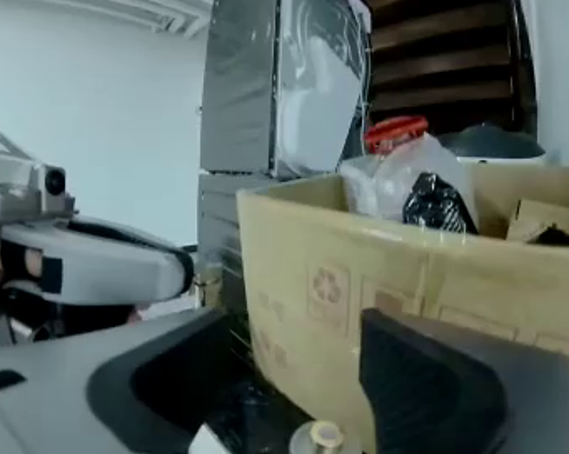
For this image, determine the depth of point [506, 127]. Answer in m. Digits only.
1.414

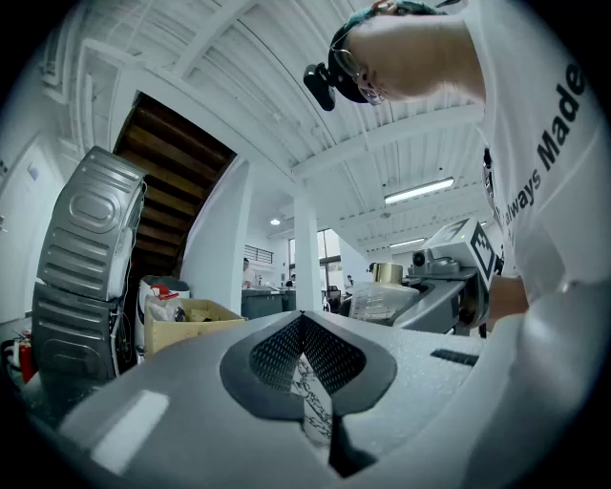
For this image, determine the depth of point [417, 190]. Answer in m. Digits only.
1.727

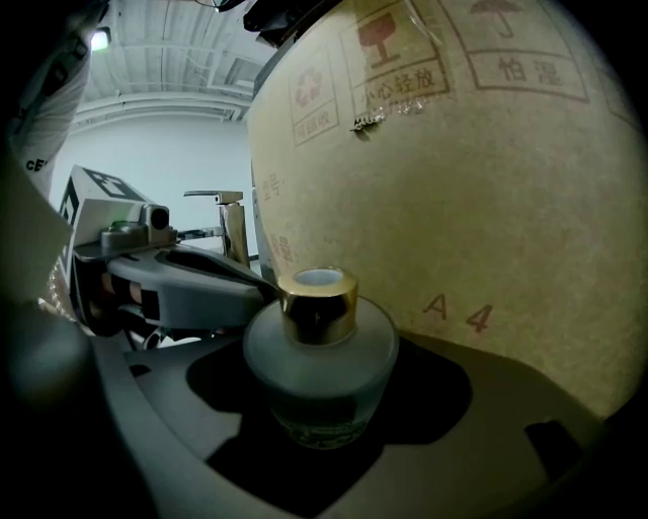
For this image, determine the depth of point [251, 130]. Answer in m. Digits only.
0.169

